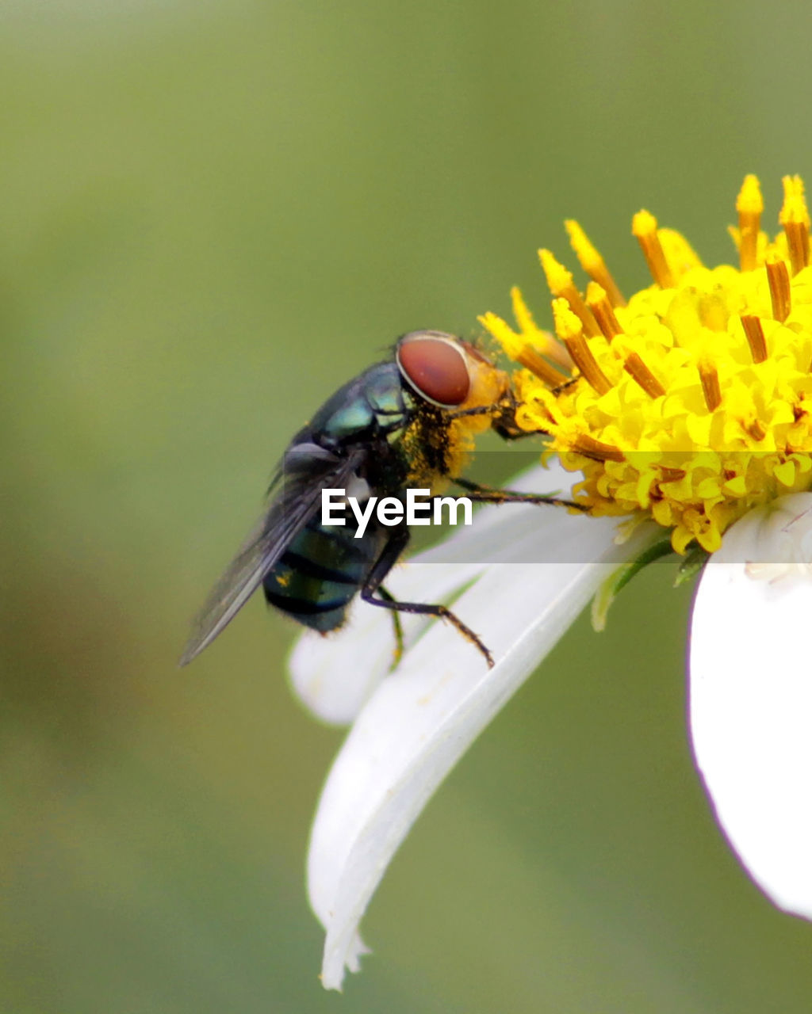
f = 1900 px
estimated depth of the white petal at column 438, row 722 (centimetres)	4.0
depth to the fly (centimetres)	4.3
farther one between pixel column 785, row 772 and pixel column 230, row 430	pixel column 230, row 430
Euclidean distance the white petal at column 438, row 722 to pixel column 677, row 439 (centimetres)	0.8
pixel column 775, row 475 depth (from camera) (centimetres)	4.0
